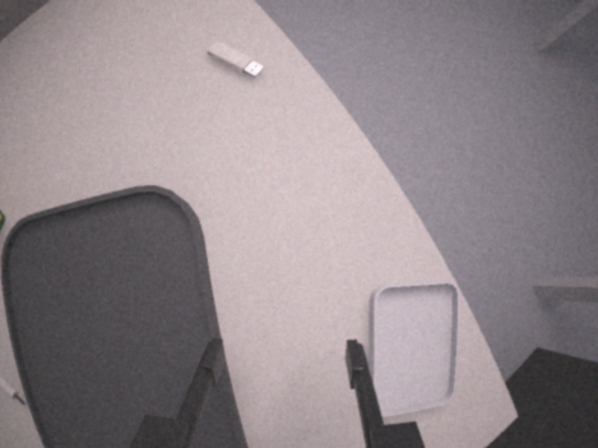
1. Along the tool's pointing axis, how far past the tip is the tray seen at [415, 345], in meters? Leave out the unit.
0.050
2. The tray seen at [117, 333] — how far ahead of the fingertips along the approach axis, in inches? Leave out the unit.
1.3
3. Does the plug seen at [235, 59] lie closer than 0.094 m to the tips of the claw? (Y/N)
N
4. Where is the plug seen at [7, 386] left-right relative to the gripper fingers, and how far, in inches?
left by 10.7
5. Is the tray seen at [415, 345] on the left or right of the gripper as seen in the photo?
right
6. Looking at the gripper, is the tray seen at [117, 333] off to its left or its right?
left
